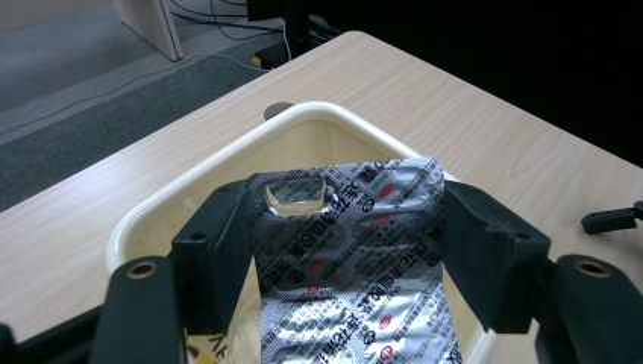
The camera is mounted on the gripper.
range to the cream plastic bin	22.1 cm
